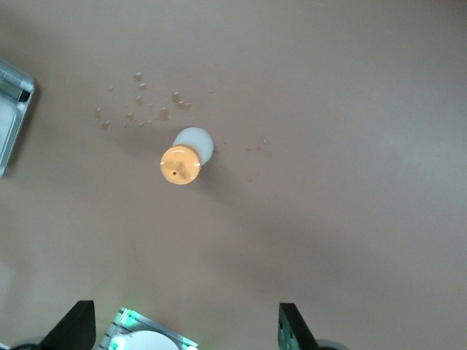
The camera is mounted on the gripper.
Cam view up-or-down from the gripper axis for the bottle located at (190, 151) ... Up.
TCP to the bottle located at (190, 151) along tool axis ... 0.261 metres.
